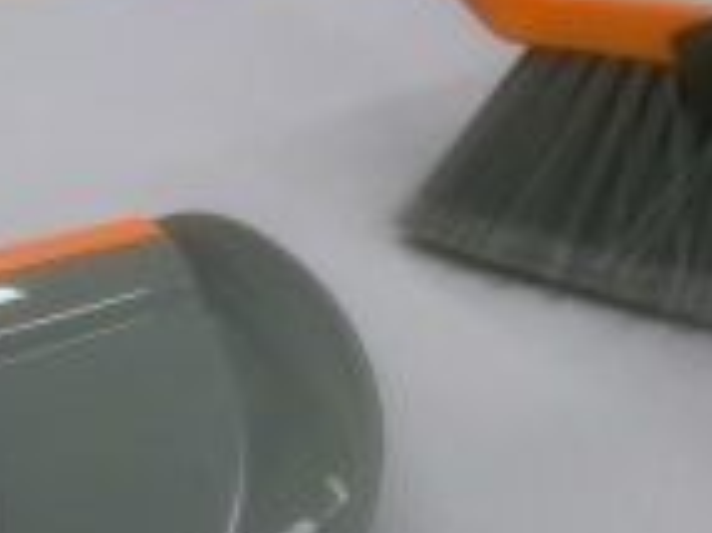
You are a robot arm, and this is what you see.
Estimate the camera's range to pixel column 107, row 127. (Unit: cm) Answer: 33.4 cm.
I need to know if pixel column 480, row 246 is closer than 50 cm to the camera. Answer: Yep.
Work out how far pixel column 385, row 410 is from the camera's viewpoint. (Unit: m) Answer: 0.247 m.
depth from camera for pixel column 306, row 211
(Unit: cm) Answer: 31.1 cm.
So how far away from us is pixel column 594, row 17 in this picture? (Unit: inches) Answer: 10.9 in.
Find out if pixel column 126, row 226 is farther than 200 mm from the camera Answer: Yep.
